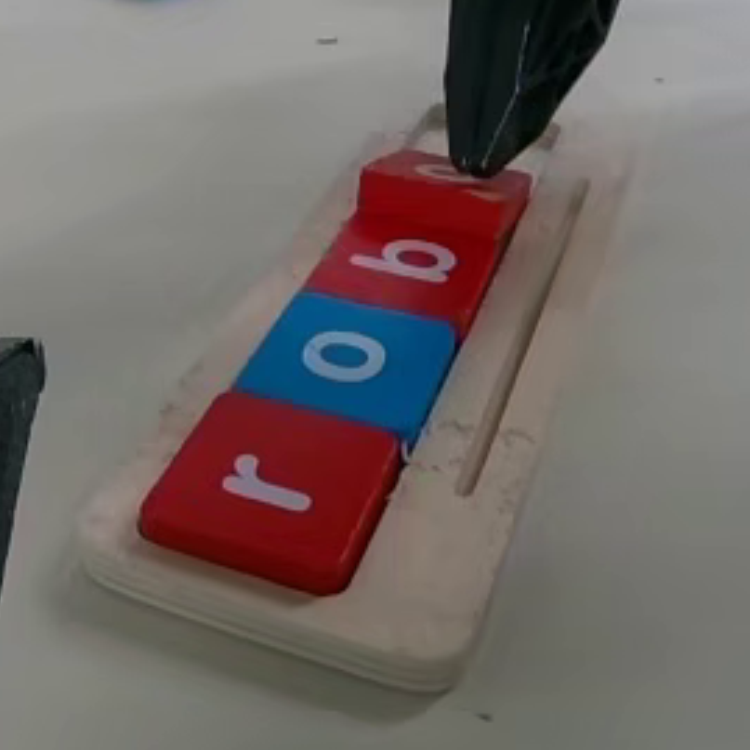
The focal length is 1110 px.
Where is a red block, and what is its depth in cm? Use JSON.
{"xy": [271, 492], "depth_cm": 17.6}
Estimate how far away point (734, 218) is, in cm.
27.8
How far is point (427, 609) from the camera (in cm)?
16.7
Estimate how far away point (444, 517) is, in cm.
18.1
